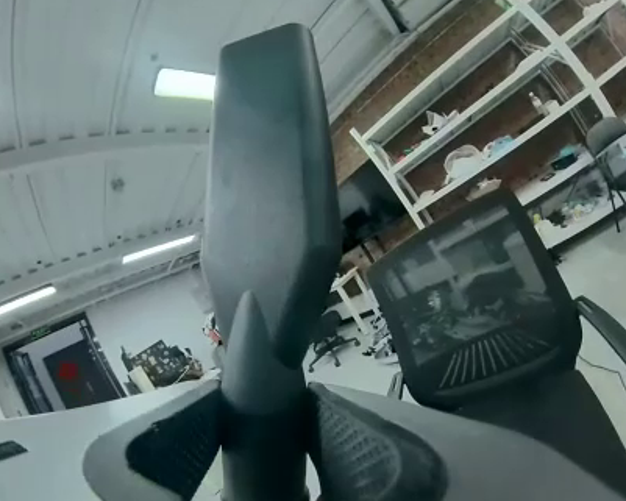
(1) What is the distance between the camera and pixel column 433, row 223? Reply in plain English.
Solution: From the lens, pixel column 433, row 223 is about 70.2 centimetres away.
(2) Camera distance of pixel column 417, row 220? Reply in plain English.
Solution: The distance from the camera to pixel column 417, row 220 is 230.9 centimetres.
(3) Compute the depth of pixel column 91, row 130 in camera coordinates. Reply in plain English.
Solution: Relative to the camera, pixel column 91, row 130 sits at a depth of 133.1 centimetres.
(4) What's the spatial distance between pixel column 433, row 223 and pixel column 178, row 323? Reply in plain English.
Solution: Pixel column 178, row 323 lies at a distance from pixel column 433, row 223 of about 542.1 centimetres.
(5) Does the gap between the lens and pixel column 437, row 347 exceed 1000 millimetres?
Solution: nope
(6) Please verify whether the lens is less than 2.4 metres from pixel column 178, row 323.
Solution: nope
